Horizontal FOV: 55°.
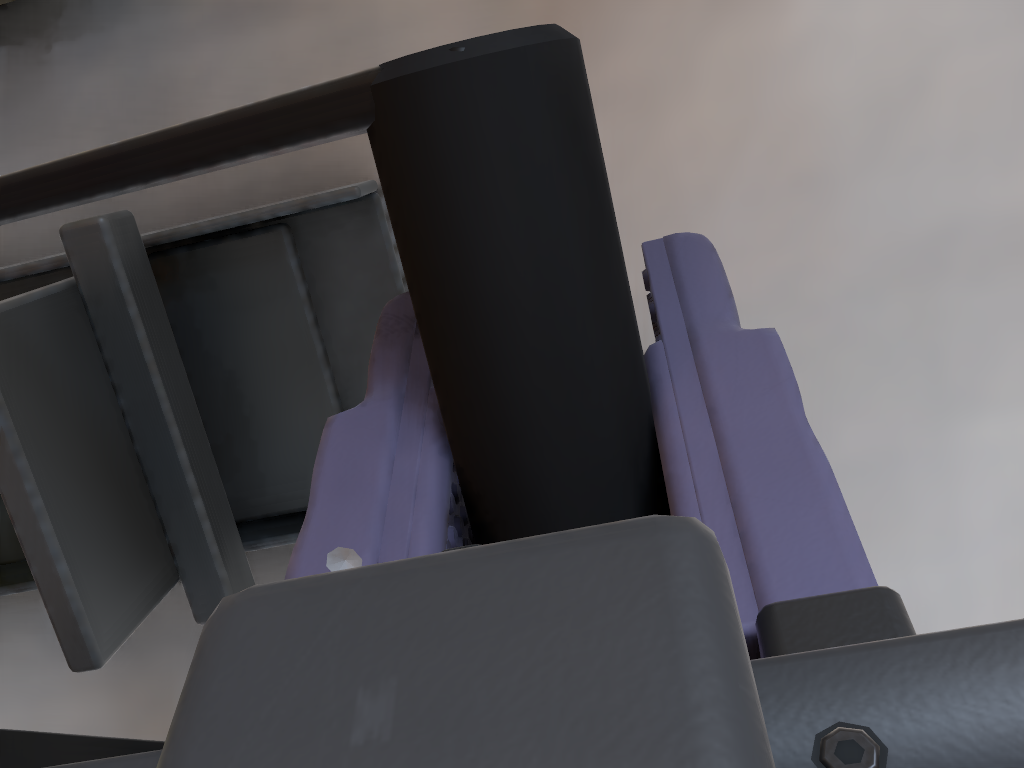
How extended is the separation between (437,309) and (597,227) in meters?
0.02

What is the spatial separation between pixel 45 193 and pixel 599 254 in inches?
3.00

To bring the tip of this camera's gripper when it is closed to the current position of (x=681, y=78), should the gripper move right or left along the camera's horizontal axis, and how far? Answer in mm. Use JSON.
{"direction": "right", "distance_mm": 33}

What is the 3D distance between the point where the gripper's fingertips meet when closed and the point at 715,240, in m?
0.10

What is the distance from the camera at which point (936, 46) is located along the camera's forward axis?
0.748 ft

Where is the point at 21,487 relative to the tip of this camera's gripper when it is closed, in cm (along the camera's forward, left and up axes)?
(3.2, 10.3, -2.8)

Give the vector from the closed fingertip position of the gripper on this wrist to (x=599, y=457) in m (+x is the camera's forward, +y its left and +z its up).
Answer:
(-0.047, -0.002, -0.016)

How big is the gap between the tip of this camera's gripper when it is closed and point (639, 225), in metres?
0.10

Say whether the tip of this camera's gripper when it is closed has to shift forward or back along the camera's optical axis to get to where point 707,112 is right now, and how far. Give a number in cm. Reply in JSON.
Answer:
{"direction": "forward", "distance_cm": 7.9}

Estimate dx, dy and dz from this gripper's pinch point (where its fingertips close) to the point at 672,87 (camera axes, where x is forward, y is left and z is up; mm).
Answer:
(78, -31, 64)

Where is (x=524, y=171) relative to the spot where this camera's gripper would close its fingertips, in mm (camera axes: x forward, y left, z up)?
(-56, 6, 14)

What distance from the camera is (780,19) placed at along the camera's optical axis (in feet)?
0.75

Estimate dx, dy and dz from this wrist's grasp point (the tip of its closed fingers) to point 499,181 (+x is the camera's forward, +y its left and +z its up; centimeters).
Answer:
(-5.6, 0.9, 1.3)

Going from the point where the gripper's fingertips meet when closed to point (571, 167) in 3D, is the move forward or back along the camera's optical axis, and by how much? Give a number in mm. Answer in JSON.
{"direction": "back", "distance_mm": 53}

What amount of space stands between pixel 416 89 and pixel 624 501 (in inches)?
2.01

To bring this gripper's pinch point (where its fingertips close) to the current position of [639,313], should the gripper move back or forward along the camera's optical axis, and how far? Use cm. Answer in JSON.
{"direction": "forward", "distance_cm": 9.4}

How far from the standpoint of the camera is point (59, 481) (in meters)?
0.20

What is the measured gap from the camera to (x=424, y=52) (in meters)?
0.10

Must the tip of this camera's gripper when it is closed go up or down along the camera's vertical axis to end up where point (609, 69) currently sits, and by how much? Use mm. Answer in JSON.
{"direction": "up", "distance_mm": 68}

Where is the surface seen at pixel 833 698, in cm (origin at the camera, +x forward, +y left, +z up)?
(6.8, -2.2, -2.2)
